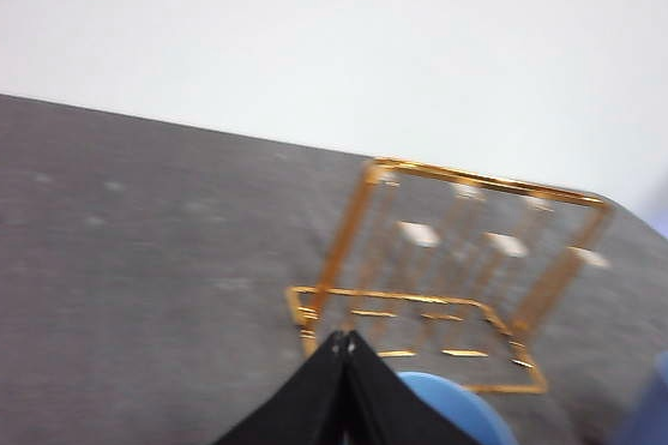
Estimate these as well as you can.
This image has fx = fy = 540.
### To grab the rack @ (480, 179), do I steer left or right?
From what I can see, right.

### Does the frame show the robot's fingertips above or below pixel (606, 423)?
In the frame, the robot's fingertips are above pixel (606, 423).

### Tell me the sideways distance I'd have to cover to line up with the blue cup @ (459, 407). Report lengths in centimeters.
Just about 6.4cm to the right.

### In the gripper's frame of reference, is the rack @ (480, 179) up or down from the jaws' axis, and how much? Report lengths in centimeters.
The gripper should go 2.9cm down.

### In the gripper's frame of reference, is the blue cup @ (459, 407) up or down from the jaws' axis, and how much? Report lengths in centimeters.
Shift 12.0cm down.

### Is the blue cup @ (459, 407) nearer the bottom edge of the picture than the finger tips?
Yes.

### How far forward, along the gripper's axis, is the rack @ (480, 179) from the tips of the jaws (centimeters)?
28.3cm from the fingertips.

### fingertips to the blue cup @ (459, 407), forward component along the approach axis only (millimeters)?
134mm forward.

